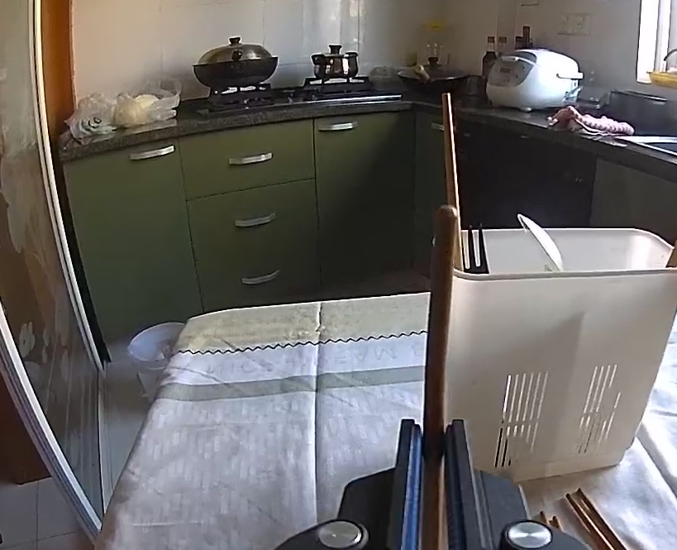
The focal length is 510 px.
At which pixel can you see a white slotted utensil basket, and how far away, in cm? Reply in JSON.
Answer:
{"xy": [565, 349], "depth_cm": 25.1}

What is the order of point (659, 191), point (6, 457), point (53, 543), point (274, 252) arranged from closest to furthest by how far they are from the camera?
point (659, 191), point (53, 543), point (6, 457), point (274, 252)

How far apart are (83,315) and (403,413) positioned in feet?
4.881

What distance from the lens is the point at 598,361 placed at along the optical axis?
25.5 centimetres

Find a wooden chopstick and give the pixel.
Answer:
[441, 333]

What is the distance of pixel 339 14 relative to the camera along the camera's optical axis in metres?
2.089

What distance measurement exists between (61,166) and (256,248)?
0.772m

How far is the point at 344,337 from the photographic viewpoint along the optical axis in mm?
487

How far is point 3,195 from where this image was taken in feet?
2.898

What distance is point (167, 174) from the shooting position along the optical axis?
5.232ft

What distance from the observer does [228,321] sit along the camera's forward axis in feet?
1.737

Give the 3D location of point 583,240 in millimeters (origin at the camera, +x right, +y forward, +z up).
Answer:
(148, 286, 23)

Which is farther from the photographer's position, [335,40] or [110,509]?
[335,40]

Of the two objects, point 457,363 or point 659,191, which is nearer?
point 457,363

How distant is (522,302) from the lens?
23.7 cm

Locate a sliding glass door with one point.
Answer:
[20,183]

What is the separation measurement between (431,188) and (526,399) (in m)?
1.656

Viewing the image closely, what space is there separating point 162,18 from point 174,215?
889 millimetres

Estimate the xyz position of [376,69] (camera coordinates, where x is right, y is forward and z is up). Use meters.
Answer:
(0.149, 2.246, 0.963)

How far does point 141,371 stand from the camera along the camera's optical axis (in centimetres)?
144.3
